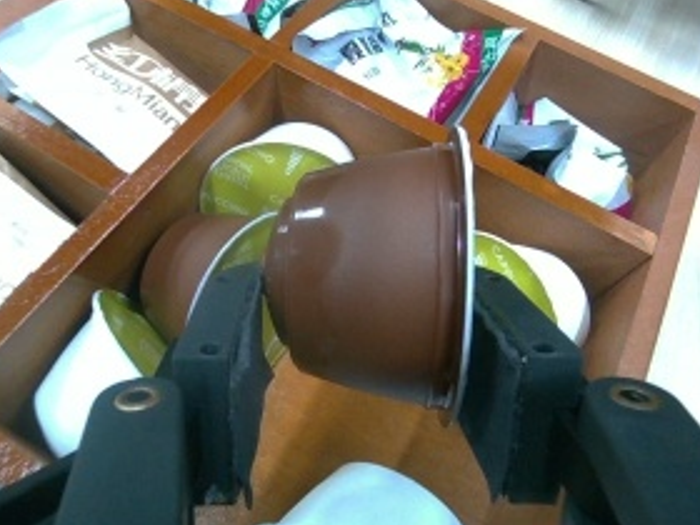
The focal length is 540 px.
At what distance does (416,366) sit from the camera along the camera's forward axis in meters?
0.086

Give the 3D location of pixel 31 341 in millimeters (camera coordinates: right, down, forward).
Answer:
(-72, 18, 116)

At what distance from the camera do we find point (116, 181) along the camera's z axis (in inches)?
5.23

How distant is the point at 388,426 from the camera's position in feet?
0.528

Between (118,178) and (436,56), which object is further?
(436,56)

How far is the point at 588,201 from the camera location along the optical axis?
0.505ft

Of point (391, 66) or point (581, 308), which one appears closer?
point (581, 308)

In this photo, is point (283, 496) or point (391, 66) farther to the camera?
point (391, 66)

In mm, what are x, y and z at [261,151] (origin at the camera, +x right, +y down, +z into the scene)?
(-24, -30, 147)

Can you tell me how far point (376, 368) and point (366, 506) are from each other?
41 mm

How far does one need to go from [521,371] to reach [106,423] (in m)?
0.053

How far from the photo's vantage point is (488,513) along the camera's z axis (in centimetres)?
15.2

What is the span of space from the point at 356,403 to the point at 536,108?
12.1cm

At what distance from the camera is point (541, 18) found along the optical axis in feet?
0.916

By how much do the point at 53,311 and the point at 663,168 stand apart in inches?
7.13

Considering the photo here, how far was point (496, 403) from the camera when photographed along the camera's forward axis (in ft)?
0.264

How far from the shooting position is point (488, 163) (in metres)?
0.156

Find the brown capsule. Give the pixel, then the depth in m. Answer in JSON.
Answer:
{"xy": [373, 273], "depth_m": 0.085}
